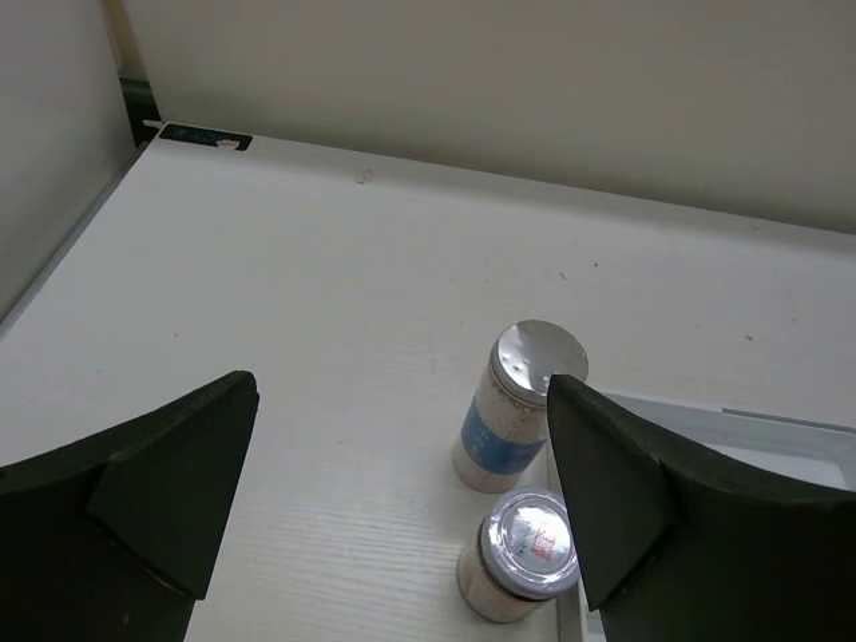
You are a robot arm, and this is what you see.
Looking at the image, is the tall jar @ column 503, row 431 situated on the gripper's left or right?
right
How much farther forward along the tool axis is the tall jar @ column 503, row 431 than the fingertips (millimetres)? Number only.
80
